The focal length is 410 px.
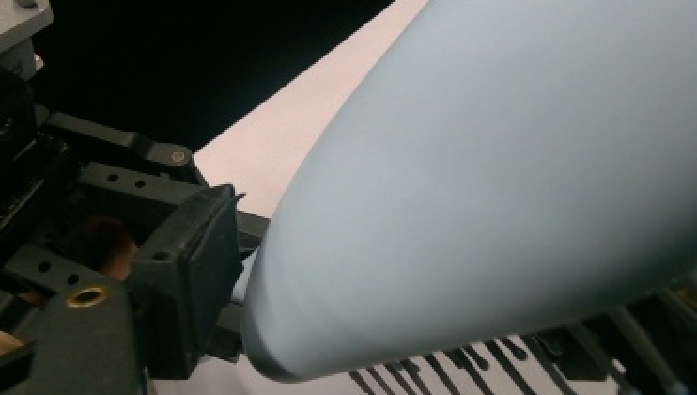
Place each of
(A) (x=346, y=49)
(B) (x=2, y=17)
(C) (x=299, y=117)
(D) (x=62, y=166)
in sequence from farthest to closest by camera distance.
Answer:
(A) (x=346, y=49)
(C) (x=299, y=117)
(D) (x=62, y=166)
(B) (x=2, y=17)

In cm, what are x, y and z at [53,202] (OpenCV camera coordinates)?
(-9.8, 0.1, 13.0)

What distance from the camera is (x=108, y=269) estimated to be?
6.19 inches

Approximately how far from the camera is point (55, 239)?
0.13 m

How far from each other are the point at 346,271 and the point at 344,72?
1.284 ft

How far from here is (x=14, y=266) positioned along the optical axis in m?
0.11

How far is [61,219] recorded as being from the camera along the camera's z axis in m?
0.13

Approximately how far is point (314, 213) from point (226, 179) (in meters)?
0.32

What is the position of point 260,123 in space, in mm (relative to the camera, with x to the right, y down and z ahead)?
(-92, -77, 423)

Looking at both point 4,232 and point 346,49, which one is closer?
point 4,232

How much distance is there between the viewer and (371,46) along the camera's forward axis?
1.468 ft

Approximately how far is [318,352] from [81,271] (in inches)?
3.23

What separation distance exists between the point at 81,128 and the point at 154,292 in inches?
4.26

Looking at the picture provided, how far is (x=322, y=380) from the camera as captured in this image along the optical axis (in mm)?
193

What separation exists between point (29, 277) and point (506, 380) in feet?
0.56

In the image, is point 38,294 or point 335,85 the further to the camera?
point 335,85

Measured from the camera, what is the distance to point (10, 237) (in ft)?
0.38

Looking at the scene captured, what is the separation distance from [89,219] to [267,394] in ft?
0.39

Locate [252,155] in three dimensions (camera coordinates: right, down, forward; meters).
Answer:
(-0.090, -0.040, 0.380)

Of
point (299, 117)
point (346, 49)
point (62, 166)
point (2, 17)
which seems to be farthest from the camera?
point (346, 49)

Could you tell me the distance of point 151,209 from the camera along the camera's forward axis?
138 mm

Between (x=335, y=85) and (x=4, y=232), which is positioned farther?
(x=335, y=85)

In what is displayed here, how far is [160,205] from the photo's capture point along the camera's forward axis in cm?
13.6
